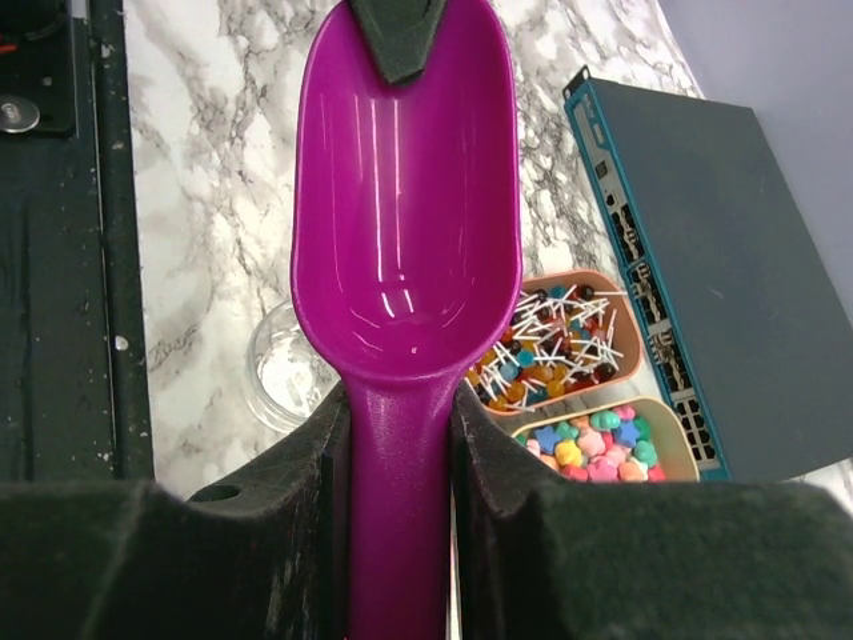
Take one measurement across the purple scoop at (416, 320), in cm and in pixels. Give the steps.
Physical size ≈ 5.0 cm
Edge pixels: (300, 320), (507, 320)
Apparent size = 507 − 300 = 207 px
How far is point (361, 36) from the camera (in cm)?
15.0
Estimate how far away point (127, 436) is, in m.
0.317
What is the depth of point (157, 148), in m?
0.386
